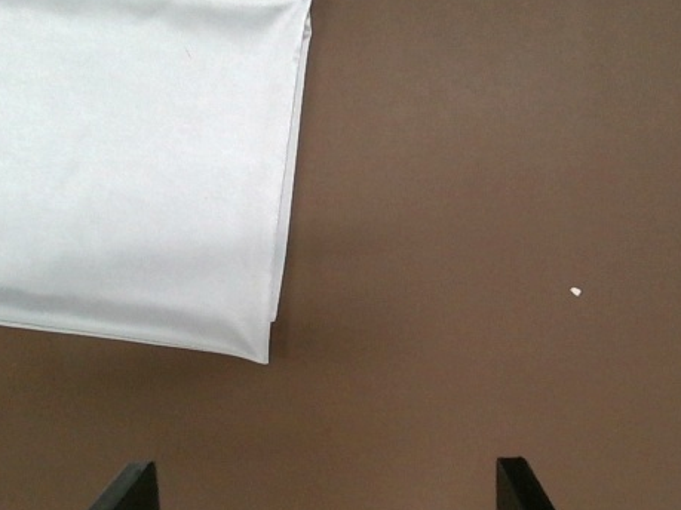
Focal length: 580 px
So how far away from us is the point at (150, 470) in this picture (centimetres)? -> approx. 16.0 centimetres
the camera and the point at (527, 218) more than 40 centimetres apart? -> yes
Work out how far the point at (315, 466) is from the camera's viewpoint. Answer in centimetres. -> approx. 60.1 centimetres
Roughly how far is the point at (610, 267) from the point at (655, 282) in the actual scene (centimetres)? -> approx. 4.8 centimetres
